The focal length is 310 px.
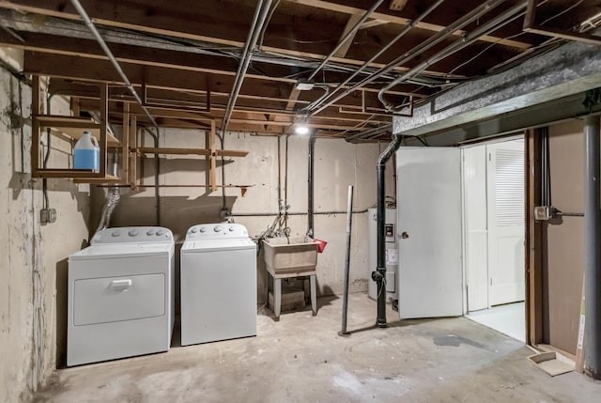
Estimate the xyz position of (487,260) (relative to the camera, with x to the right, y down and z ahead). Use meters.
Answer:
(2.22, 0.70, 3.62)

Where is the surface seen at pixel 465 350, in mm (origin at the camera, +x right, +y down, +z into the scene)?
(1424, 1290, 2643)

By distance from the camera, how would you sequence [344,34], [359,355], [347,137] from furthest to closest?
[347,137] > [359,355] > [344,34]

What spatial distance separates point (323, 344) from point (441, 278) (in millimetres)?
1537

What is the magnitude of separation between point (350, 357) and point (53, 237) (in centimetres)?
257

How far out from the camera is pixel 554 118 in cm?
243

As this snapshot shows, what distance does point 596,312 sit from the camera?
2.22m

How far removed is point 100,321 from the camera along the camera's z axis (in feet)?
8.25

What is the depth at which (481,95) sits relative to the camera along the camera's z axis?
218 centimetres

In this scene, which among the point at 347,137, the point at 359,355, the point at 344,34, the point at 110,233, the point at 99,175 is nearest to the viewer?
the point at 344,34

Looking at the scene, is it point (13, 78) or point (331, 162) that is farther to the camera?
point (331, 162)

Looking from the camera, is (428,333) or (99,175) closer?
(99,175)

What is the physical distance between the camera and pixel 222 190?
3756 mm

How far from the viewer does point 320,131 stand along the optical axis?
402 centimetres

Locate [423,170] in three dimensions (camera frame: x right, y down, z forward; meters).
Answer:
(1.35, -0.34, 3.35)

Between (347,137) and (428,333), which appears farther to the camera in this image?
(347,137)

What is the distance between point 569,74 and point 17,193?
335 cm

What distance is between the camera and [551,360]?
8.11ft

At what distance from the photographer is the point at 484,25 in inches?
54.7

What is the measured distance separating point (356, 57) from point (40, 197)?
7.92 ft

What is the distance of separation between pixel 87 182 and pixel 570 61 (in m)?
3.49

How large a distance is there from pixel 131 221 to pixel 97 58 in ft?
6.07

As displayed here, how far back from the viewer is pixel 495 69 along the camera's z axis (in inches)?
81.1
